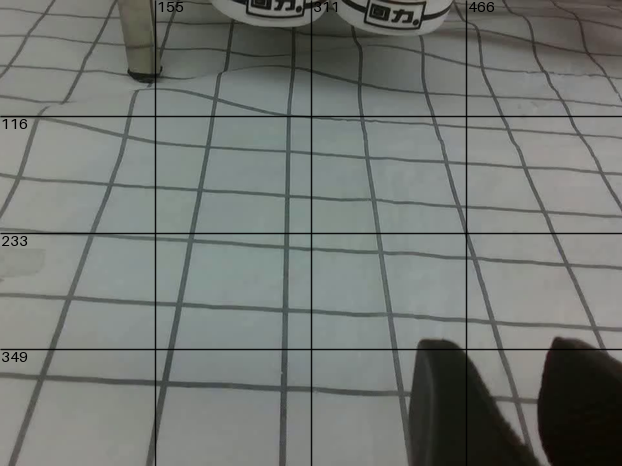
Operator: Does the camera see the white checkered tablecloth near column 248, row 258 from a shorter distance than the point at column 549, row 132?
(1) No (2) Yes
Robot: (2) Yes
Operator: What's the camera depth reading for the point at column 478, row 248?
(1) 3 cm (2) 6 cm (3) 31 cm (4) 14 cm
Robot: (3) 31 cm
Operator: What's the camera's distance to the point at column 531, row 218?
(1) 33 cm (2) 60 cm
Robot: (1) 33 cm
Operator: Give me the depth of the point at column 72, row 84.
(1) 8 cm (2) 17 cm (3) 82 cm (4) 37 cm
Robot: (4) 37 cm
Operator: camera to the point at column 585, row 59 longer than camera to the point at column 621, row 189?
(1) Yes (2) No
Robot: (1) Yes
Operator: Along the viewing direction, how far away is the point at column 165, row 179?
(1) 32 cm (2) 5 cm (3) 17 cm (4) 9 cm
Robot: (1) 32 cm
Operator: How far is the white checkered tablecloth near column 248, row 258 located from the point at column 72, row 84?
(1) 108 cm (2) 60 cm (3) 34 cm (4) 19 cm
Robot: (4) 19 cm
